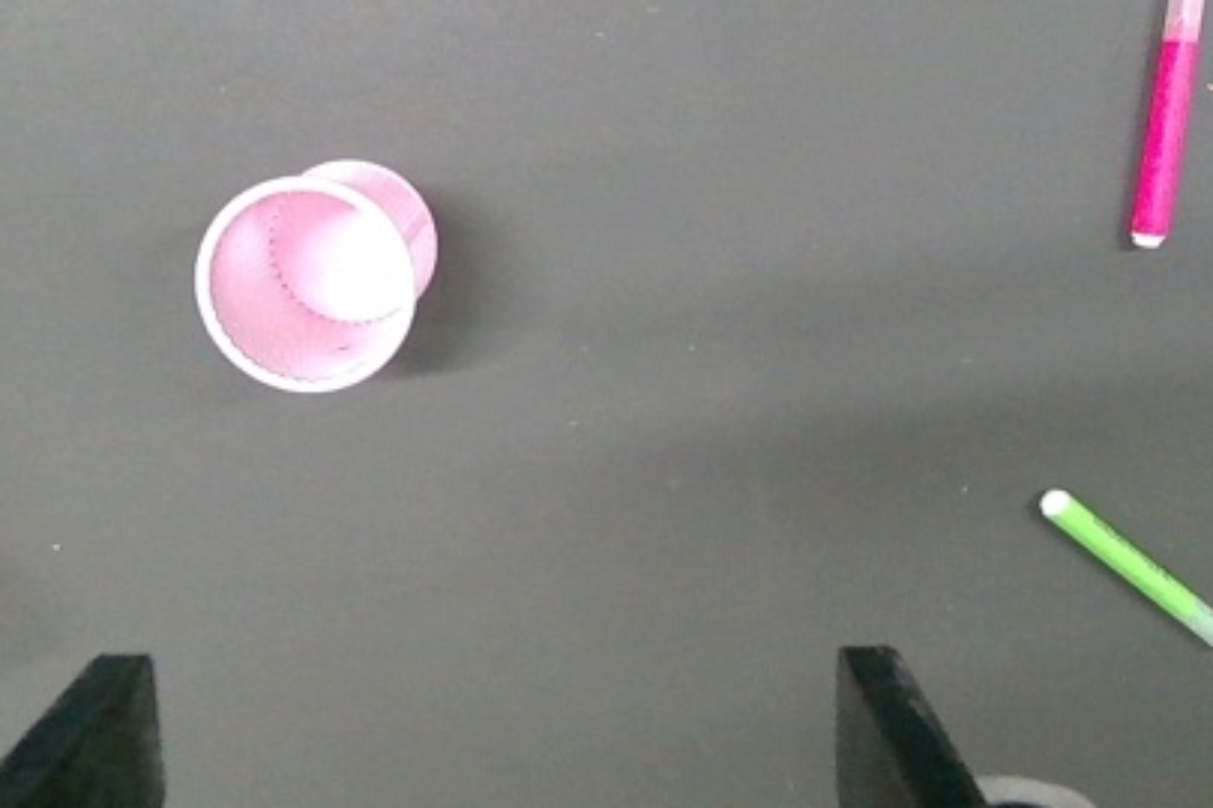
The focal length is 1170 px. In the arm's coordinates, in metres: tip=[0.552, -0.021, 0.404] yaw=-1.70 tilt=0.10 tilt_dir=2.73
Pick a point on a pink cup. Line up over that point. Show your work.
Pink cup: pixel (309, 285)
Spot straight below the gripper: (577, 262)
Offset right in the picture ≈ -0.129 m
Offset up in the picture ≈ -0.008 m
Picture right, in the arm's axes = (cos(yaw), sin(yaw)) = (cos(-1.70), sin(-1.70)) = (-0.129, -0.992)
Picture up, in the arm's axes = (-sin(yaw), cos(yaw)) = (0.992, -0.129)
Move = offset right × picture right + offset up × picture up = -0.129 × (-0.129, -0.992) + (-0.008) × (0.992, -0.129) = (0.009, 0.129) m
Goal = tip + move = (0.552, -0.021) + (0.009, 0.129) = (0.561, 0.108) m
Distance to move = √(0.009² + 0.129²) = 0.129 m
Lined up before the move (within 0.02 m)? 0.129 ≥ 0.02, so no
